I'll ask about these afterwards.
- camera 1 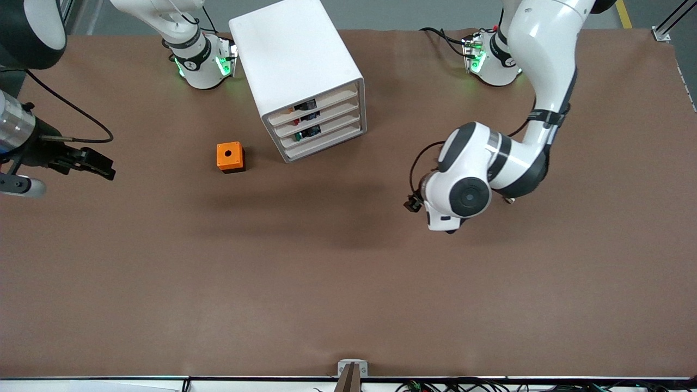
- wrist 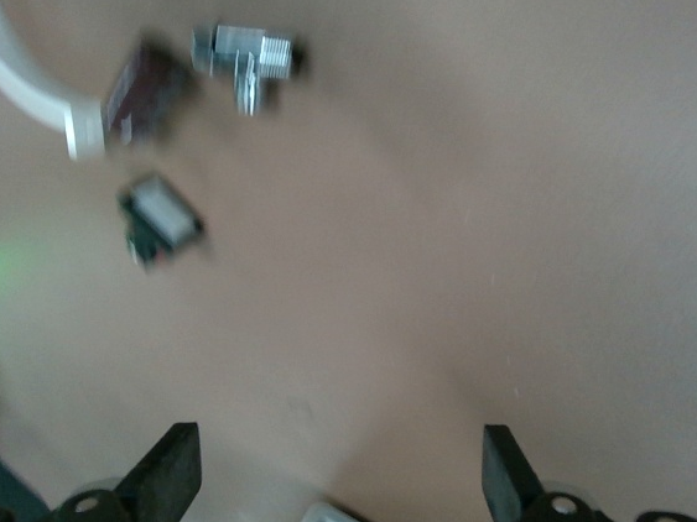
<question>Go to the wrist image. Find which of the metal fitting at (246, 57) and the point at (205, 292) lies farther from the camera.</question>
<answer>point at (205, 292)</answer>
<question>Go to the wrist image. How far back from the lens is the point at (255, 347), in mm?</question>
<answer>378</answer>
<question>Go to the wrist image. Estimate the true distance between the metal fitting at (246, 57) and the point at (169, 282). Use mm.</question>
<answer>196</answer>
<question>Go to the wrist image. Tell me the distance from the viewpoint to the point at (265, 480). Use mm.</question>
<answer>454</answer>
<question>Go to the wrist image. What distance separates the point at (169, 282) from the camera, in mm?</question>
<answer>381</answer>
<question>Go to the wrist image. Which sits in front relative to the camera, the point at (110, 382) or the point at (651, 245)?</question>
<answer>point at (651, 245)</answer>
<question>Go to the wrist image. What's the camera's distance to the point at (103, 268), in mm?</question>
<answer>401</answer>
